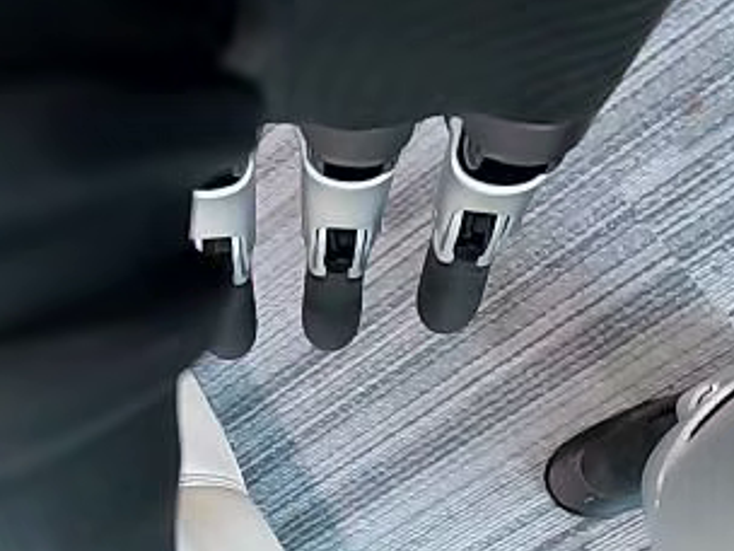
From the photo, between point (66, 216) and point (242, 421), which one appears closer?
point (66, 216)

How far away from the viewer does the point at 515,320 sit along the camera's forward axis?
2.047 feet

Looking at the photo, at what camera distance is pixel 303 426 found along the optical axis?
0.646 metres

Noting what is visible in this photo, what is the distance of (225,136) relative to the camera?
0.066 m

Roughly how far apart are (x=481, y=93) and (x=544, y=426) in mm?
541

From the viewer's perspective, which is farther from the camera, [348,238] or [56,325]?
[348,238]

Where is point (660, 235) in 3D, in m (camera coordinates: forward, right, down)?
(0.615, 0.226, -0.027)

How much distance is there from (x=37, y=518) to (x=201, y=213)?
0.285 feet

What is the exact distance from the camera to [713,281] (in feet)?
1.972

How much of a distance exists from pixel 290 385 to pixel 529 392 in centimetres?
20.6

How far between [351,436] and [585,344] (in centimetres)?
20.6

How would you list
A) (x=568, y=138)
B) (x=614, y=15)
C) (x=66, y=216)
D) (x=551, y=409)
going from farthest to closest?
(x=551, y=409) > (x=568, y=138) > (x=614, y=15) > (x=66, y=216)

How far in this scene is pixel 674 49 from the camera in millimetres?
646

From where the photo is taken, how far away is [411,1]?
0.080 metres

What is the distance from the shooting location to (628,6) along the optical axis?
0.089m

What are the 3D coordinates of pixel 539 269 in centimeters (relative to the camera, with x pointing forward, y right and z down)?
(62.7, 13.9, -0.2)

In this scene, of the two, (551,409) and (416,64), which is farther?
(551,409)

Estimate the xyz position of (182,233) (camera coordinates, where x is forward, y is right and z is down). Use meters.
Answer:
(0.064, -0.016, -0.004)

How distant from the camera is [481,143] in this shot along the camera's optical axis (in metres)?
0.130

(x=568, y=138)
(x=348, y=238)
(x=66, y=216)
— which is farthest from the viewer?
(x=348, y=238)

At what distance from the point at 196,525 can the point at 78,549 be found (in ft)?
1.293

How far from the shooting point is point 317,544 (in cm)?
62.4
